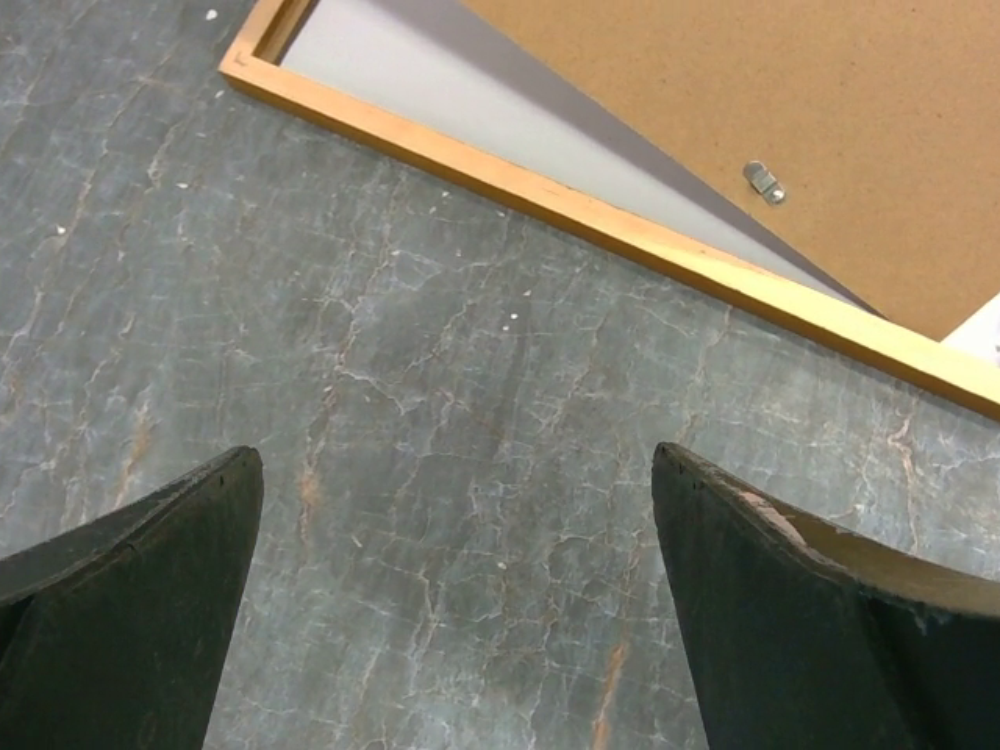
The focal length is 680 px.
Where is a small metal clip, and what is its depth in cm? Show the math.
Pixel: (757, 172)
Endpoints: (747, 165), (782, 200)
Size in the image = sqrt((782 - 747)^2 + (200 - 165)^2) = 49 px
Actual size: about 2.2 cm
Distance = focal length * actual size / size in the image = 680 * 2.2 / 49 = 30.5 cm
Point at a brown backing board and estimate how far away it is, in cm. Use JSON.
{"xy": [917, 110], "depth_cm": 25.7}
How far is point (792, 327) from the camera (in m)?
0.315
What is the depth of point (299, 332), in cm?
35.8
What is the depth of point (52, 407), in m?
0.374
